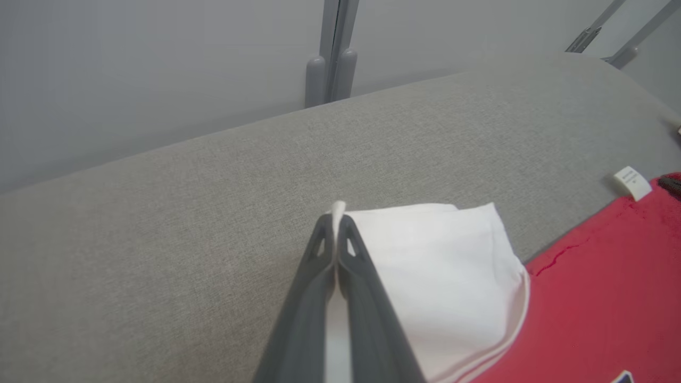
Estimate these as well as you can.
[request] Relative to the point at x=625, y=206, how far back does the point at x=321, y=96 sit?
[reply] About 13.5 inches.
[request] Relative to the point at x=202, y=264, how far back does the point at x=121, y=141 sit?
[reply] About 11.1 inches.
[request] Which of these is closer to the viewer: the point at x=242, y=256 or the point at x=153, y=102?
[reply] The point at x=242, y=256.
